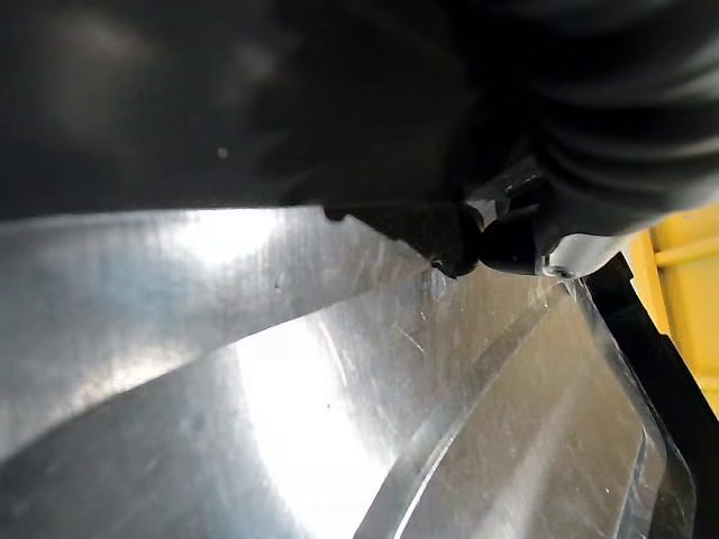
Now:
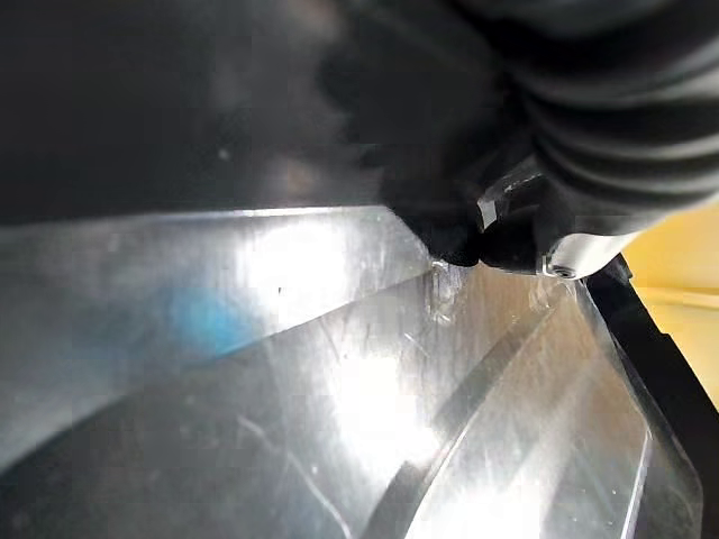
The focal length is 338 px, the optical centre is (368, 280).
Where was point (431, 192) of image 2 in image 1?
on the gripper
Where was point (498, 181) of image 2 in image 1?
on the gripper
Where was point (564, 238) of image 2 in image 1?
on the gripper
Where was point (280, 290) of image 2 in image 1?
moved
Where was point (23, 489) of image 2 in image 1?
out of view
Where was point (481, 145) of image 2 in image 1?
on the gripper
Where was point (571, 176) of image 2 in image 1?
on the gripper
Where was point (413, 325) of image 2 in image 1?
moved
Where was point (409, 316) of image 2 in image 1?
moved
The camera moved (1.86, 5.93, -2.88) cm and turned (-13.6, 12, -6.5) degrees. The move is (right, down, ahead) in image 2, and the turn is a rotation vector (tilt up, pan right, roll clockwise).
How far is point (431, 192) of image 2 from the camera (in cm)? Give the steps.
Same point in image 1: it moves with the camera, so can't triangulate
Depth ≈ 7.5 cm
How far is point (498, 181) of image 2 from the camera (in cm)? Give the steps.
Same point in image 1: it moves with the camera, so can't triangulate
Depth ≈ 7.7 cm
